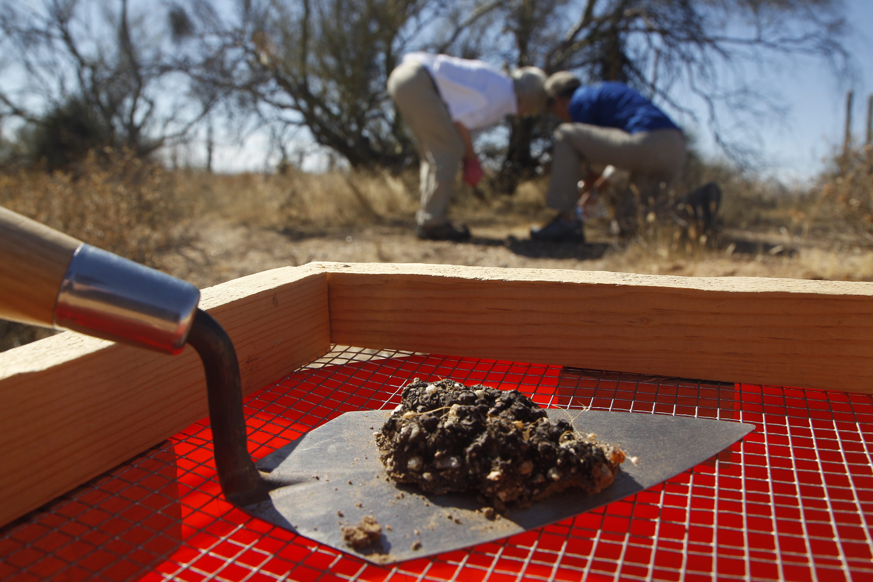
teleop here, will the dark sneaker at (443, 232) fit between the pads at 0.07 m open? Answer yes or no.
no
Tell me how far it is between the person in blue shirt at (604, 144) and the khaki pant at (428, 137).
~0.88 m
